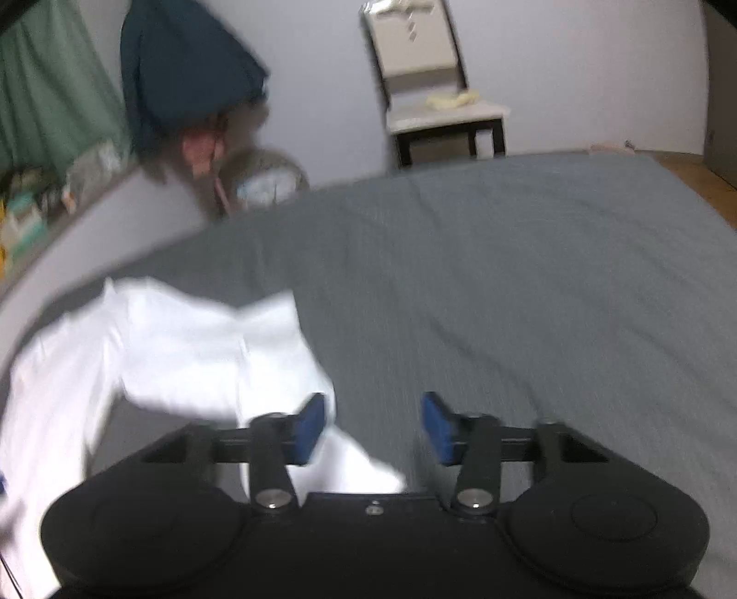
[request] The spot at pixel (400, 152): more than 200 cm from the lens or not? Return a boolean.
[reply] False
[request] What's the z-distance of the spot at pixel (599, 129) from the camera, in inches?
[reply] 56.2 in or so.
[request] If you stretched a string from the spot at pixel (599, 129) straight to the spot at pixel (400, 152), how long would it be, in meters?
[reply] Close to 1.341 m.
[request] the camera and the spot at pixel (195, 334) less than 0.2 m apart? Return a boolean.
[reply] False
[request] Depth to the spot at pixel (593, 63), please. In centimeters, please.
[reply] It's roughly 116.3 cm from the lens.
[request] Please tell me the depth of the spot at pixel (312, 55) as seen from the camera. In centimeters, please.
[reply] The spot at pixel (312, 55) sits about 122.0 cm away.
